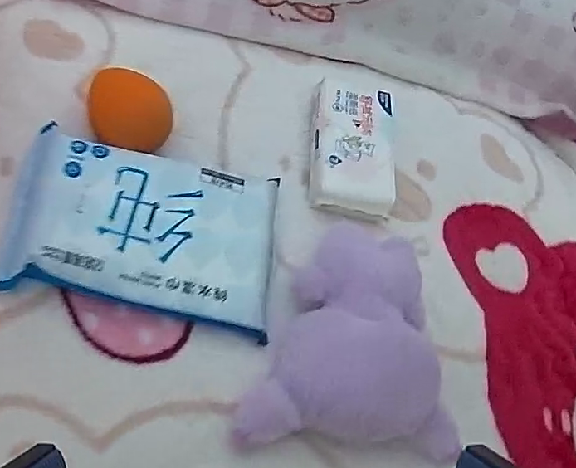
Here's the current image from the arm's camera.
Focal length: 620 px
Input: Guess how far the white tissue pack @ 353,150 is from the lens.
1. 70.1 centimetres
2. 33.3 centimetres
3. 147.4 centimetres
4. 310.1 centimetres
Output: 2
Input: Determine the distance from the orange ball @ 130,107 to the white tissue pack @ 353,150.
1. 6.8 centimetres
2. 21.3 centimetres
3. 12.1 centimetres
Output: 3
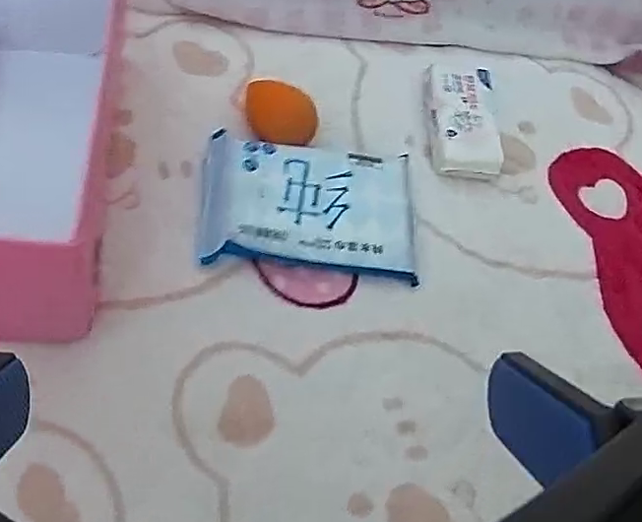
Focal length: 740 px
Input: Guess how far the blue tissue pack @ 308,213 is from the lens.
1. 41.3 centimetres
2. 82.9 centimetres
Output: 1
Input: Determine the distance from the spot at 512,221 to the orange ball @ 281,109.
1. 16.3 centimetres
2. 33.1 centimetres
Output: 1
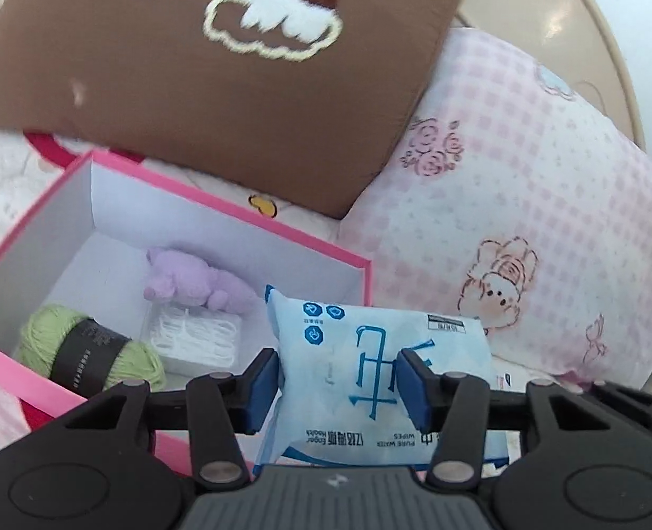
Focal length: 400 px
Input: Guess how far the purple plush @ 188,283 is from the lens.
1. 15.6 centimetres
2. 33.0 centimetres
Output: 2
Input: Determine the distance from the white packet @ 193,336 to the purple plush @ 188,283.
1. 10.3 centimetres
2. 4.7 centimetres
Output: 2
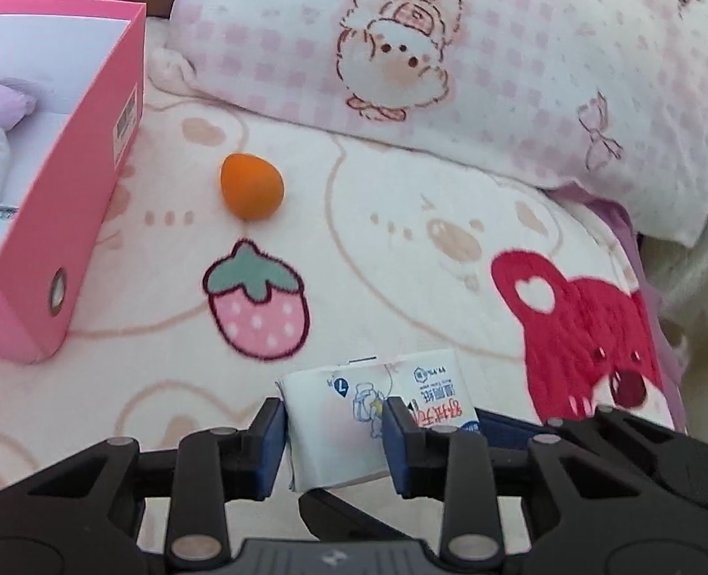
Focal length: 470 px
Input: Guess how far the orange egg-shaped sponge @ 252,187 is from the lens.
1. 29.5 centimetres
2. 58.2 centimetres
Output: 1
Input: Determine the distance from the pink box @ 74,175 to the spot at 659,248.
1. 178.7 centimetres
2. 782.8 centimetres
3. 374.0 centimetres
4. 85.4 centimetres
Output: 4
